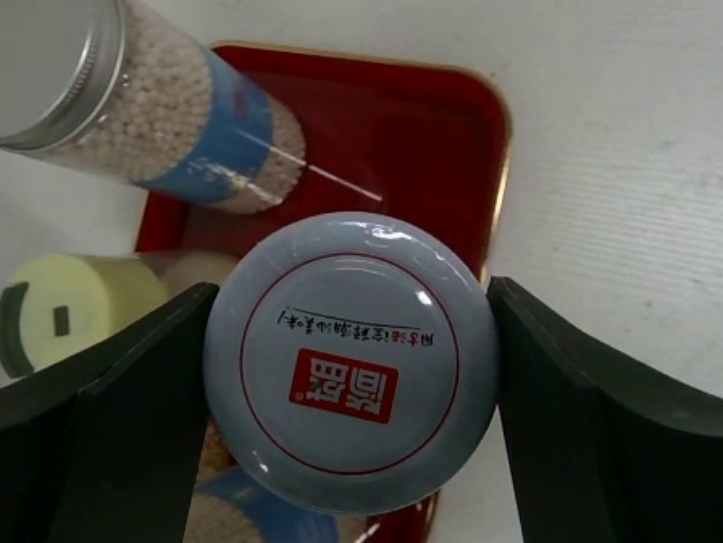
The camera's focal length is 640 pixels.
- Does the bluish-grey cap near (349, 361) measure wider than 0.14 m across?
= nope
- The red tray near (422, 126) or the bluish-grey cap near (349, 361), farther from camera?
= red tray
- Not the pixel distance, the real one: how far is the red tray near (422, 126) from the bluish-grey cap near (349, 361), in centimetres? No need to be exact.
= 18
